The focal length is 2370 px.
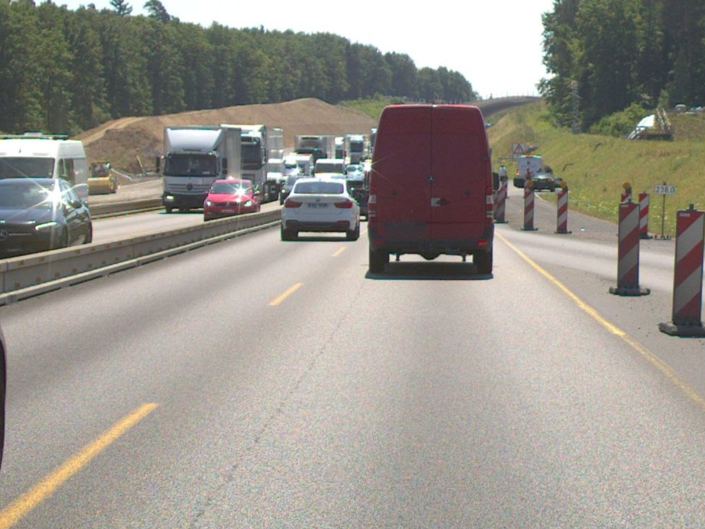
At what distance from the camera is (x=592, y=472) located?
1208cm

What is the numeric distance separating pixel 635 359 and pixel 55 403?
5.82m

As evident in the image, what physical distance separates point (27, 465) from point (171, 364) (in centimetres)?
613

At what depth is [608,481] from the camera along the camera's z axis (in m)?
11.7

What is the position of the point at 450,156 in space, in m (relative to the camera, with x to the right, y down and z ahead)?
(1.48, -1.60, 35.51)

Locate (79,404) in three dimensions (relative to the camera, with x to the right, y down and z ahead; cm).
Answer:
(-178, 91, 1563)

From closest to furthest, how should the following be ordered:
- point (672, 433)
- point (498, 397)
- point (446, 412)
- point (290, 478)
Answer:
point (290, 478), point (672, 433), point (446, 412), point (498, 397)

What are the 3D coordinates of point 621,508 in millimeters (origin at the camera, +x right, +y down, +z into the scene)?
(1232, 1111, 10836)

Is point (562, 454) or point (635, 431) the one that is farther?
point (635, 431)

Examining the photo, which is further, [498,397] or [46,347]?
[46,347]

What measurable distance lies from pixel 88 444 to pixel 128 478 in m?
1.61

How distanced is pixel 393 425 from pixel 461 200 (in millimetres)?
21351

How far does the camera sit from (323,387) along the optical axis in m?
16.9

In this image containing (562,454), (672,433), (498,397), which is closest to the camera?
(562,454)

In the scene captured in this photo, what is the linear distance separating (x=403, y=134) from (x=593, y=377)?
1808 centimetres

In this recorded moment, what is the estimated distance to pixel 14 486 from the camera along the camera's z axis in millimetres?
11612

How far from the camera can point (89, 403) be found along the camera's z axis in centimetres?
1563

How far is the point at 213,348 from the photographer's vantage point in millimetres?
20612

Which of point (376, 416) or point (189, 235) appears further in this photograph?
point (189, 235)

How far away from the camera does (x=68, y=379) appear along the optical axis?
57.0 feet

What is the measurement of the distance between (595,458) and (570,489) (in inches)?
46.2

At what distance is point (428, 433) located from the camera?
13.9 meters

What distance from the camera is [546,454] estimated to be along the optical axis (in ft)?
42.7
